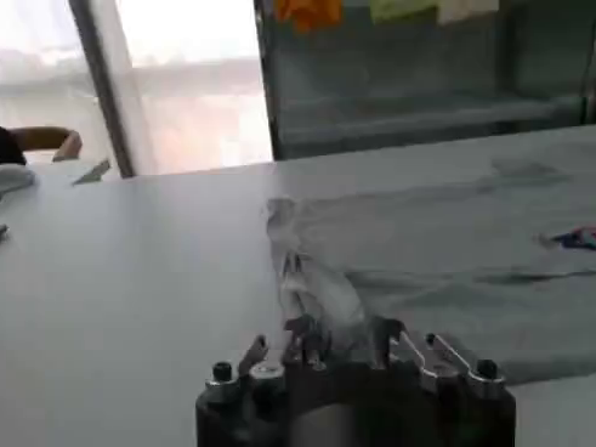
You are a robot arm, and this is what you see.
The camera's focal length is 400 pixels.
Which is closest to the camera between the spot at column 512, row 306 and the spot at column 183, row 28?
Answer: The spot at column 512, row 306.
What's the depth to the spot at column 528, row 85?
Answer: Roughly 1.46 meters.
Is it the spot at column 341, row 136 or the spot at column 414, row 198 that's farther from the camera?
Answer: The spot at column 341, row 136.
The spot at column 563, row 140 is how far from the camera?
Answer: Roughly 0.66 meters.
